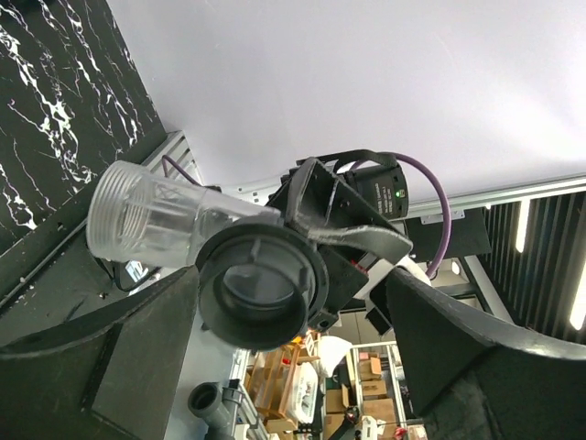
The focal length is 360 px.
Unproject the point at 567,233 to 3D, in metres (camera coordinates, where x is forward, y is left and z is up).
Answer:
(3.176, -2.457, -0.089)

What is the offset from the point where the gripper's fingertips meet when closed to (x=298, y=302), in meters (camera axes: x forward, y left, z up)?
(0.026, -0.004, -0.020)

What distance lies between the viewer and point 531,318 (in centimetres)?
390.3

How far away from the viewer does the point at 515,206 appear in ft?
12.92

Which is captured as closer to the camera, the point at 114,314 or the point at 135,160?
the point at 114,314

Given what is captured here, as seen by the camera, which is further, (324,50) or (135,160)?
(324,50)

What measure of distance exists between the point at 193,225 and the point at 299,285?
6.9cm

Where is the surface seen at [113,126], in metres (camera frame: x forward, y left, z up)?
(0.562, 0.286, 0.153)

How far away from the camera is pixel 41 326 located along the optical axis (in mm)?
380

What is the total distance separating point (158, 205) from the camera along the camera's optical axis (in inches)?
7.41

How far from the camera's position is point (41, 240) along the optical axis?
40.4 centimetres

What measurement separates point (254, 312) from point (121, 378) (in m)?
0.11

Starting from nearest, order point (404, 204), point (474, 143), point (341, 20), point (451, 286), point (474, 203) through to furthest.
point (404, 204) → point (341, 20) → point (474, 143) → point (474, 203) → point (451, 286)

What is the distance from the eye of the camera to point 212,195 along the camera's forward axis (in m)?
0.20

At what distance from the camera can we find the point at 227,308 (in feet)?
0.59

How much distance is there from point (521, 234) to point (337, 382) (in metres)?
2.58

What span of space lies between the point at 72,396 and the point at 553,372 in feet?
0.26

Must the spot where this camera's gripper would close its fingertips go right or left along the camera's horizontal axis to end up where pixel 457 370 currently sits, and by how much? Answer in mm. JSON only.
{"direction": "right", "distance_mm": 40}

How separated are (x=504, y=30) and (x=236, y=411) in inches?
34.69

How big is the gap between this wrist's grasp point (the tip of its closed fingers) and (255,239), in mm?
26

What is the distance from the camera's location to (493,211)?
4.04 m

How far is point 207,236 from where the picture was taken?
194 millimetres

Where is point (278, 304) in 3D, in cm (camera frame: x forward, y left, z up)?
(18.6, 0.8, -4.2)

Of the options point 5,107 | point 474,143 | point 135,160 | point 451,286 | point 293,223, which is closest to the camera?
point 293,223

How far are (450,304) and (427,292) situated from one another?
0.037ft

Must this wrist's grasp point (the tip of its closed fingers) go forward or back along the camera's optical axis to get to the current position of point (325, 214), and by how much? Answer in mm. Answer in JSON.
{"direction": "forward", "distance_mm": 71}

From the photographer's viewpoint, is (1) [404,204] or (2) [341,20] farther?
(2) [341,20]
